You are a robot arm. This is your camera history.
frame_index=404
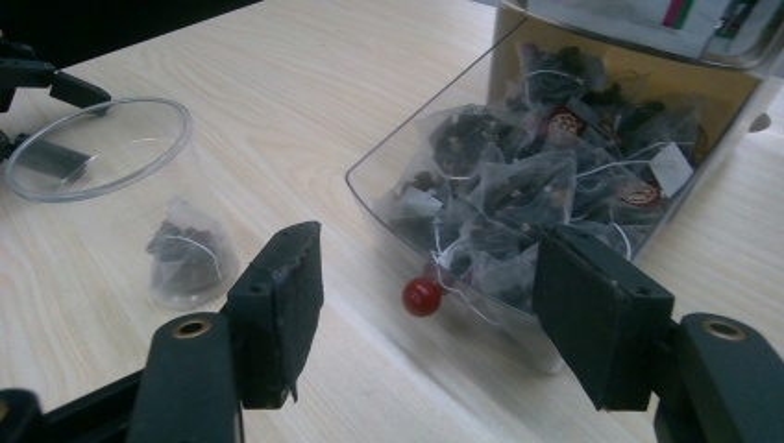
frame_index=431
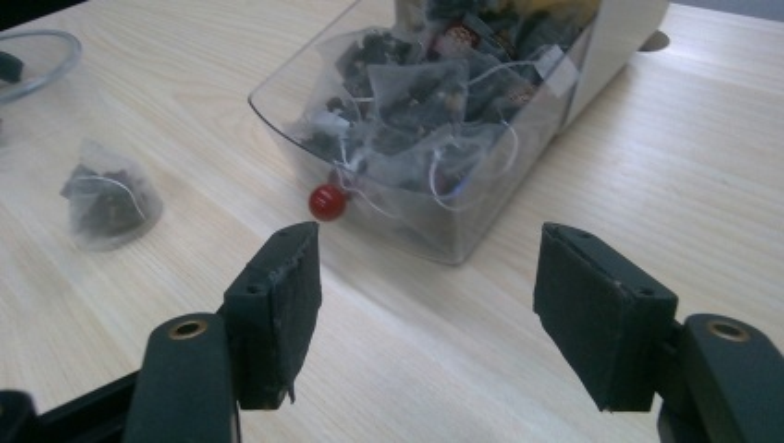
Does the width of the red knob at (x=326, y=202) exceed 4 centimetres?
No
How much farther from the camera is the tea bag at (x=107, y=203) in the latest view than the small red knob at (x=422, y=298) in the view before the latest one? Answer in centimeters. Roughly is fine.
3
